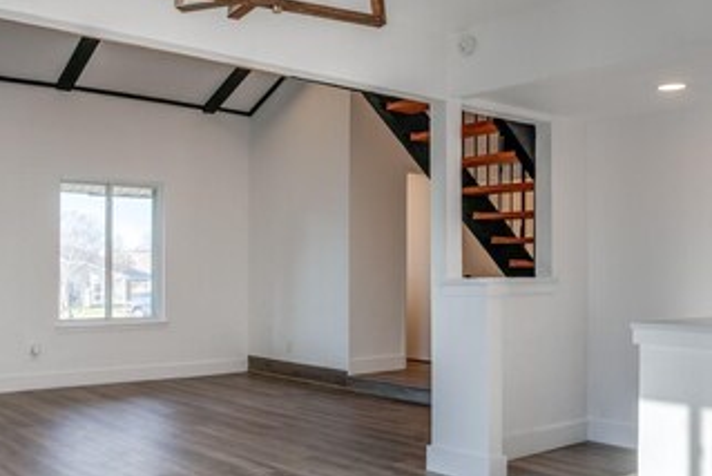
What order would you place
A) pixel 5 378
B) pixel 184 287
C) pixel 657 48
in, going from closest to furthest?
pixel 657 48, pixel 5 378, pixel 184 287

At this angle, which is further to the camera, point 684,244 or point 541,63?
point 684,244

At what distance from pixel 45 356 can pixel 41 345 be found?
0.12 metres

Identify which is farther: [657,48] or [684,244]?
[684,244]

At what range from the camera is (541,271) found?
5.22m

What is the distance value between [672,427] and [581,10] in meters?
2.11

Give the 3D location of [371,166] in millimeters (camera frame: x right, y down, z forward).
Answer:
(129, -727, 8241)

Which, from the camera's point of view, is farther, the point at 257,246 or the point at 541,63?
the point at 257,246

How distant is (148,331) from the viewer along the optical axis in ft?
27.1

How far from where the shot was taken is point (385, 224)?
27.5 feet

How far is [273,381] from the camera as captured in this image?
8288mm

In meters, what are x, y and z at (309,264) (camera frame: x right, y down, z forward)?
(-0.53, 0.30, 8.40)

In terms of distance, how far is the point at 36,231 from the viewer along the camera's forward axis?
294 inches

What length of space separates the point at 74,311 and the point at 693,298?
5.70 metres

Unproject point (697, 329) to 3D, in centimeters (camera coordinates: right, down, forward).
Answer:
(151, 42, 368)

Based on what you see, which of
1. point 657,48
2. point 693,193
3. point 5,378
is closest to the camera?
point 657,48

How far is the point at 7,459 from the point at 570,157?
164 inches

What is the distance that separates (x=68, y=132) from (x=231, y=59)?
470 cm

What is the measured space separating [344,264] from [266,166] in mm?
1816

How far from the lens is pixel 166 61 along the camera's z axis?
26.0ft

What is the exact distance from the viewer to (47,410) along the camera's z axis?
622 centimetres

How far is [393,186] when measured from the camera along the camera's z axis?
8495mm

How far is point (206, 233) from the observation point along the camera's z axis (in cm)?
882
